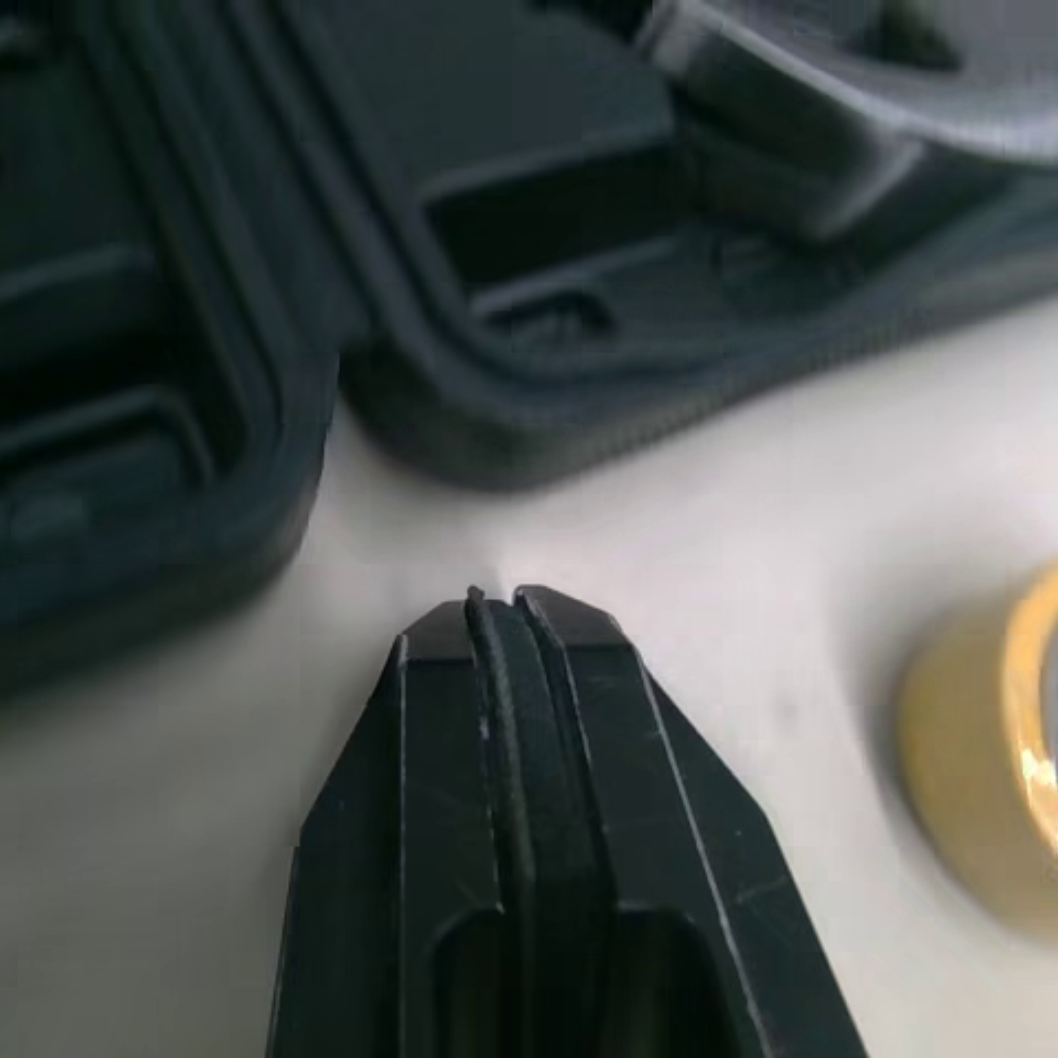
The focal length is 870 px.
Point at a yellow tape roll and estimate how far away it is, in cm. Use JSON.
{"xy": [1010, 816], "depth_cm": 8.6}
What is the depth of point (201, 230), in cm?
9.1
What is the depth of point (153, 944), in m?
0.081
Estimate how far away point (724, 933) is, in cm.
5.6
